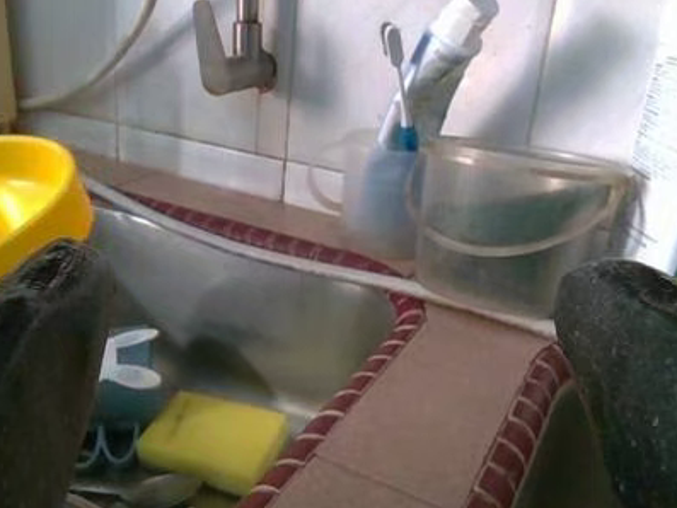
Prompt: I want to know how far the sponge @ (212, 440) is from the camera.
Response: 499 mm.

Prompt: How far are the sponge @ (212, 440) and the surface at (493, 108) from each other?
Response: 314 mm.

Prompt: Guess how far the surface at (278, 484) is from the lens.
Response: 280 mm.

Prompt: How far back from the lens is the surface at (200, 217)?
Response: 550 mm.

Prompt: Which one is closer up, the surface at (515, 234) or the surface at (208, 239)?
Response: The surface at (515, 234).

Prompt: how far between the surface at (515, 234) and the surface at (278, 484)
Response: 200 mm.

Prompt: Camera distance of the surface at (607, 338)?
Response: 90 mm.

